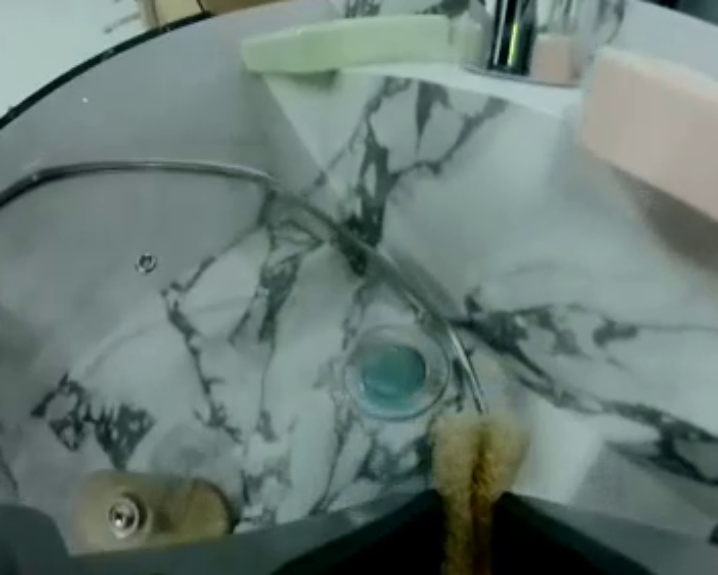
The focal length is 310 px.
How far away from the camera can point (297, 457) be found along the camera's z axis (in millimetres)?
144

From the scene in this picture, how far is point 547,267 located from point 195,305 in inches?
9.44

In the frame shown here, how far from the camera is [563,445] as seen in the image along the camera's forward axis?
0.114 metres

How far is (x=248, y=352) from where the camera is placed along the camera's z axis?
19.7 cm

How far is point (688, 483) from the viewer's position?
0.222 feet

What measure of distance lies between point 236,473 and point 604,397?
0.182m

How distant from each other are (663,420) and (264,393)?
19.7 cm

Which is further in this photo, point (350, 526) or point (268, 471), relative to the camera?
point (268, 471)

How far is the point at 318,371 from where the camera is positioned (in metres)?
0.177

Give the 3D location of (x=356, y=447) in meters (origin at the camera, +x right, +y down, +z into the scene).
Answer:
(-0.004, 0.076, 0.140)

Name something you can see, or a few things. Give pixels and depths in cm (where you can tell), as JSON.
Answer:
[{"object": "drain", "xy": [393, 375], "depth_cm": 16.5}, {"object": "knob", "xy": [115, 518]}]

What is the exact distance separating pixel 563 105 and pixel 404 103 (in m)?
0.059

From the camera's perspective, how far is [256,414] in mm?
166

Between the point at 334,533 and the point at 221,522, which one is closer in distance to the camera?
the point at 334,533

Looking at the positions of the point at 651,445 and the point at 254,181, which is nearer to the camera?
the point at 651,445

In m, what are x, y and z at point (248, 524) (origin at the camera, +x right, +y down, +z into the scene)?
(-0.060, 0.106, 0.125)

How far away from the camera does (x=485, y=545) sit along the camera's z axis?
76 mm

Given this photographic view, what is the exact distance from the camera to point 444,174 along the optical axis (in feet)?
0.372
